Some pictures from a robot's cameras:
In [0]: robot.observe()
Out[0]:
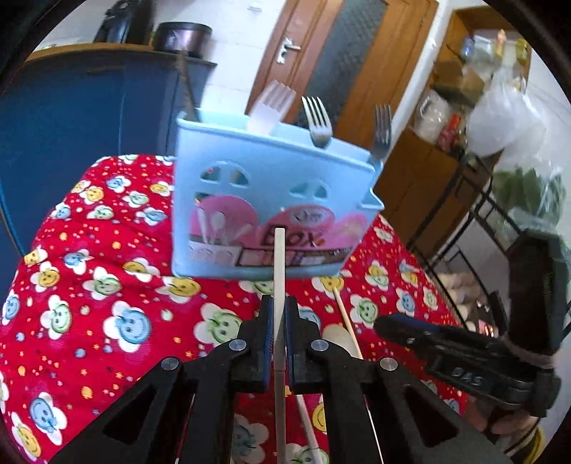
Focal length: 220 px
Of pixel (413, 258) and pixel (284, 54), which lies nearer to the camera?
It looks like pixel (413, 258) is nearer.
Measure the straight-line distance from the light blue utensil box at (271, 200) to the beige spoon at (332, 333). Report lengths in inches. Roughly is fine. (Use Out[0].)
That's roughly 5 inches.
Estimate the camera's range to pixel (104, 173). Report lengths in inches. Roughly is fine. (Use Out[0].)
The depth is 10 inches.
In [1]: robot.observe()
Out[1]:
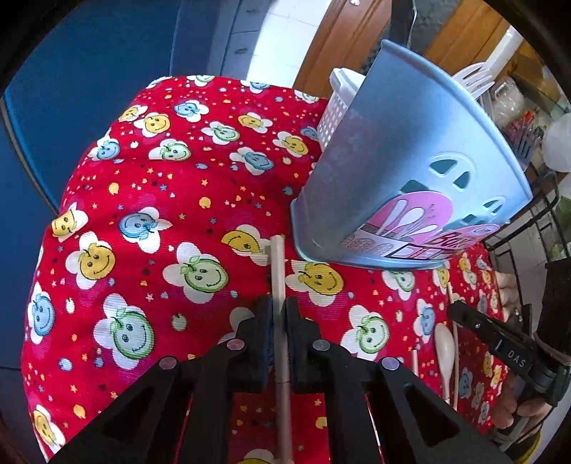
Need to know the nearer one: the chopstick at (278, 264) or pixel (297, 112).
The chopstick at (278, 264).
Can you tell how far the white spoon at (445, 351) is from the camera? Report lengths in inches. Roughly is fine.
Looks like 6 inches.
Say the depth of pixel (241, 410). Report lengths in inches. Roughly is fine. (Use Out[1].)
About 4 inches.
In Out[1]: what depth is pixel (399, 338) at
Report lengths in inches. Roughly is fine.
About 5 inches from the camera.
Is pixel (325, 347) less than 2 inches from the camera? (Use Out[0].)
No.
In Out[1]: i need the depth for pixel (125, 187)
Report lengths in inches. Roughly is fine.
Its depth is about 5 inches.
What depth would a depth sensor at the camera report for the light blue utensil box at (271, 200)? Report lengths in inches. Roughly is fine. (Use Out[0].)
6 inches, roughly.
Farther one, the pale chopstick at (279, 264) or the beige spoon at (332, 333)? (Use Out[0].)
Looks like the beige spoon.
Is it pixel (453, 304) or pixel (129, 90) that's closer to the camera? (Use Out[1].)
Pixel (453, 304) is in front.
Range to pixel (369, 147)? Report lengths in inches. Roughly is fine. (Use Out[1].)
About 3 inches from the camera.
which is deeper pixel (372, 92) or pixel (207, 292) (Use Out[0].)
I think pixel (372, 92).
